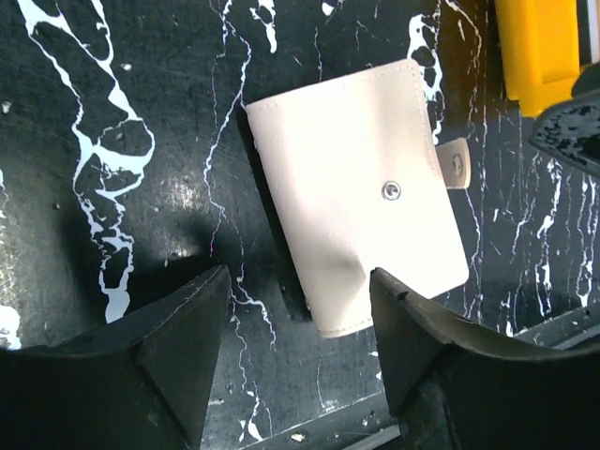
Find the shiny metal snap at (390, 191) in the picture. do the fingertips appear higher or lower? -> lower
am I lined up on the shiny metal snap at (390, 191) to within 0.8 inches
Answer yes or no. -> no
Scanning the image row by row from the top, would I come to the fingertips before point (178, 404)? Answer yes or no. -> yes
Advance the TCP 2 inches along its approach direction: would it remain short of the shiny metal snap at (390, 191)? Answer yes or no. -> no
